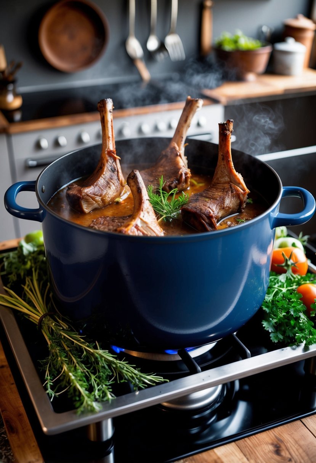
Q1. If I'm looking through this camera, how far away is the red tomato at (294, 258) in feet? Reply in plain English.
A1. The red tomato at (294, 258) lies at roughly 4 ft from the camera.

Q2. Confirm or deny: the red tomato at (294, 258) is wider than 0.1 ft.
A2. yes

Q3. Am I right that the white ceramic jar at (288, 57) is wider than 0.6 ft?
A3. no

